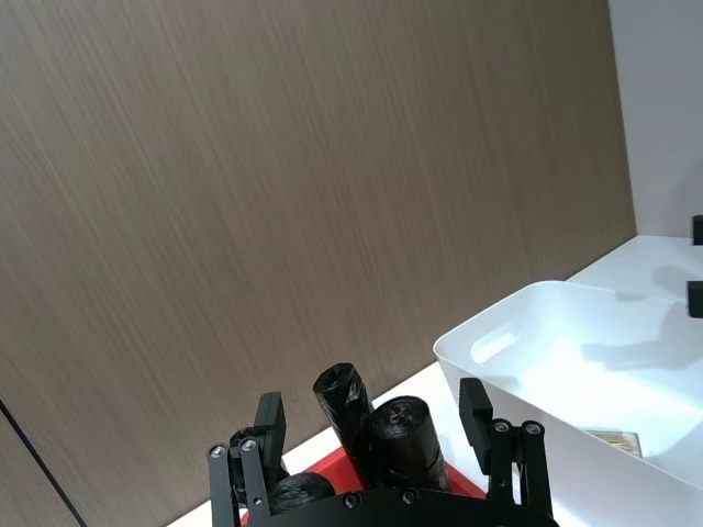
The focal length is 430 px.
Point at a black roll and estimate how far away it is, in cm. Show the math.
Pixel: (406, 450)
Edge pixels: (372, 455), (438, 441)
Size in the image = sqrt((438 - 372)^2 + (455 - 441)^2) = 67 px
Physical size ≈ 4.8 cm
Distance from the camera = focal length * physical size / size in the image = 430 * 4.8 / 67 = 30.8 cm
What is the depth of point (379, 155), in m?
0.583
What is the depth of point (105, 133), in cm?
44.4
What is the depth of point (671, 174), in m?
0.743
